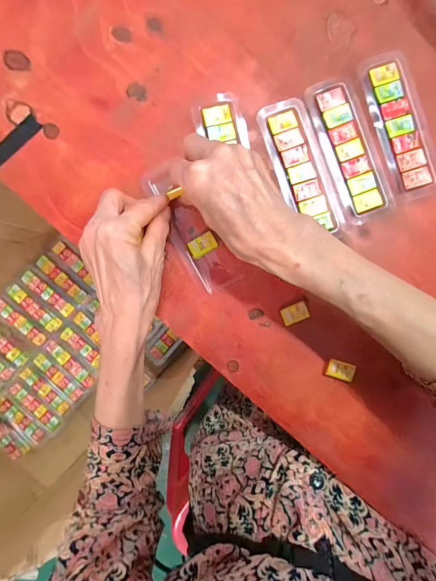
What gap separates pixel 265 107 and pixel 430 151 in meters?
0.16

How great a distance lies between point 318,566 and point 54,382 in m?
0.56

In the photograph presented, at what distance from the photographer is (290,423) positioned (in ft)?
1.04

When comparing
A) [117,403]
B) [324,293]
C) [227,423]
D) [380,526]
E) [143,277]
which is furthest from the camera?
[227,423]

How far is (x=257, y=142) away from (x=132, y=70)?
142 millimetres

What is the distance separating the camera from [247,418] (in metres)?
0.40

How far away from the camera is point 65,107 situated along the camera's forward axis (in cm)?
30.8

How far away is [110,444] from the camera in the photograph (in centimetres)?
28.6

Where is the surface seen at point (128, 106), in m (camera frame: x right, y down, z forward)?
(-0.088, -0.181, 0.306)

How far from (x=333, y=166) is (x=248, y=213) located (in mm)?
133

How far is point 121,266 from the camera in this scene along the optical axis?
9.59 inches

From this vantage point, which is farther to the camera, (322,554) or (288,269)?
(322,554)

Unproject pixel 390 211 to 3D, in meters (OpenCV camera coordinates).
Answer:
(0.167, -0.077, 0.306)

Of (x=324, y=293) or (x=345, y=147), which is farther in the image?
(x=345, y=147)

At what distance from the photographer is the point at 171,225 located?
307mm

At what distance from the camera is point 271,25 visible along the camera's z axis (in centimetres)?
30.6

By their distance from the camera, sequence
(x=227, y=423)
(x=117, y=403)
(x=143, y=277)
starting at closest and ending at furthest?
(x=143, y=277) → (x=117, y=403) → (x=227, y=423)

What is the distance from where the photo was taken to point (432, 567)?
12.12 inches

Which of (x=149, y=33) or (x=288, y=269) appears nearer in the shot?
(x=288, y=269)

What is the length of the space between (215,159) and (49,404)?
0.64 meters

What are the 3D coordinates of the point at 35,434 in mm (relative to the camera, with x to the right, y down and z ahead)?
(-373, 294, 647)

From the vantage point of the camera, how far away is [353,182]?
303 millimetres

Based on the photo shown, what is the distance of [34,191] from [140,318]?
17.7cm
